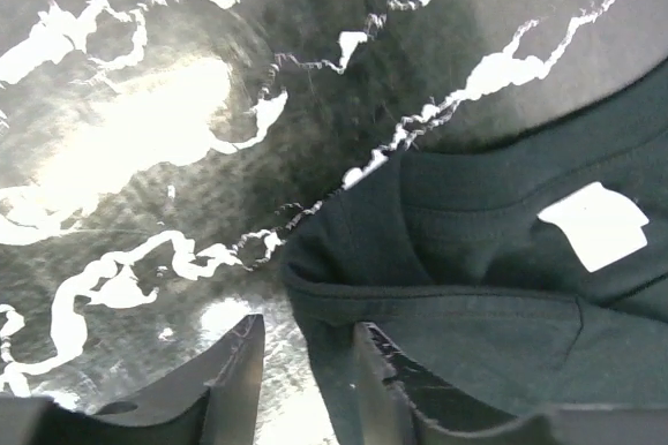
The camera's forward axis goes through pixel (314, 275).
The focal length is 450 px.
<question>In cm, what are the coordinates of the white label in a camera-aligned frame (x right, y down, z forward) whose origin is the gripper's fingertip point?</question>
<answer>(11.2, -4.0, 2.1)</answer>
